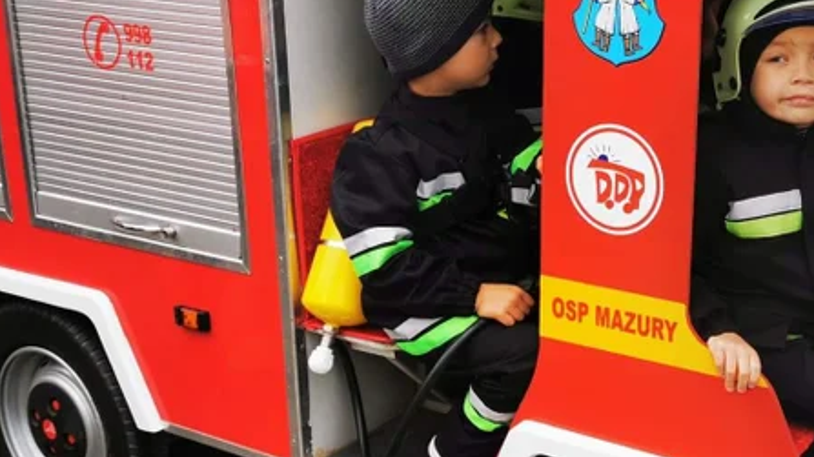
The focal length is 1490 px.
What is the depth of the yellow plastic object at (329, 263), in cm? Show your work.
Edges: (327, 211), (344, 329)
Physical size: about 30.8 cm
Apparent size = sqrt((344 - 327)^2 + (329 - 211)^2) = 119 px
Distance = focal length * physical size / apparent size = 1490 * 30.8 / 119 = 385.6 cm
